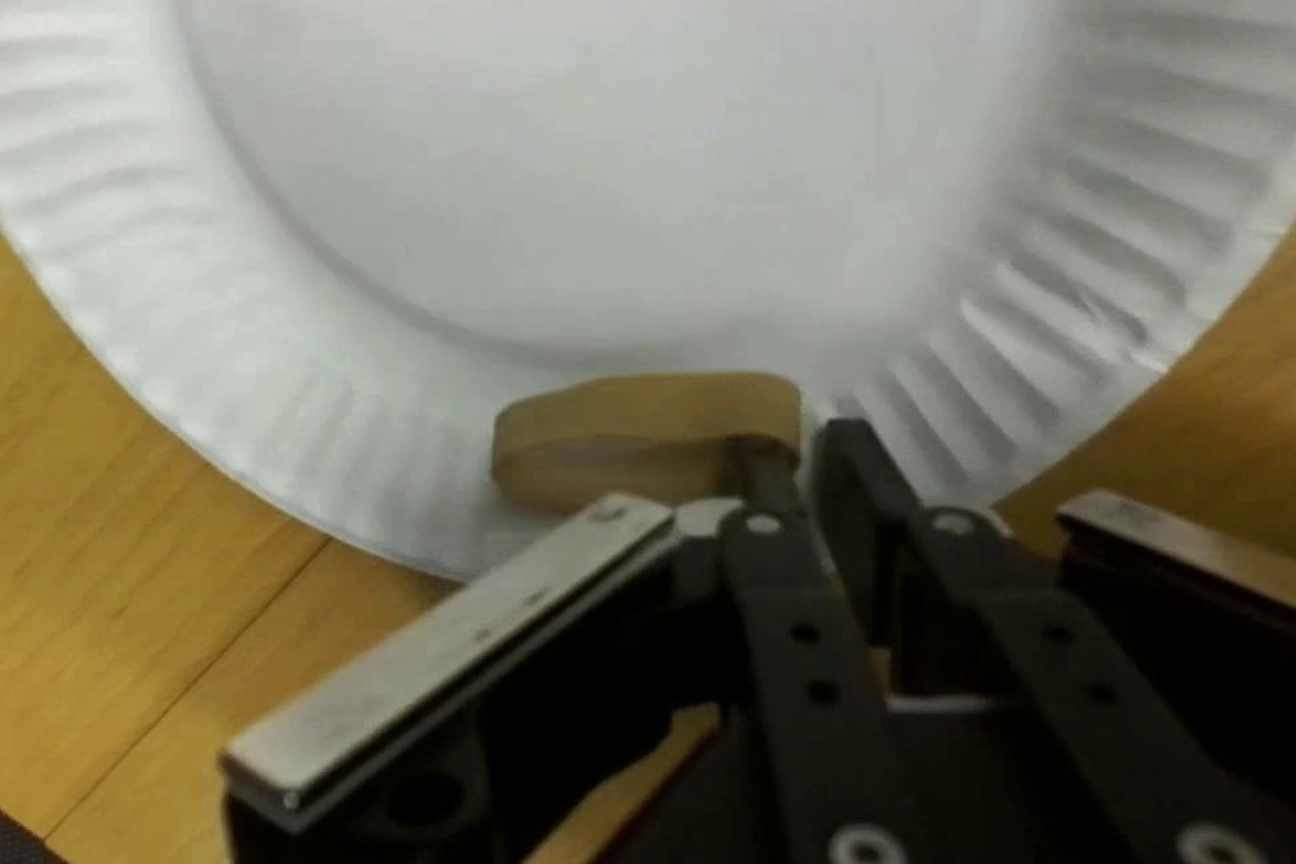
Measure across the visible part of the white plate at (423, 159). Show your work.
Physical span ~ 20.2 cm
Edge pixels: (12, 240), (1276, 240)
Apparent span = 1276 - 12 = 1264 px
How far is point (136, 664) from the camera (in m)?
0.239
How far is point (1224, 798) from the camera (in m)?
0.072
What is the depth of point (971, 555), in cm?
11.5
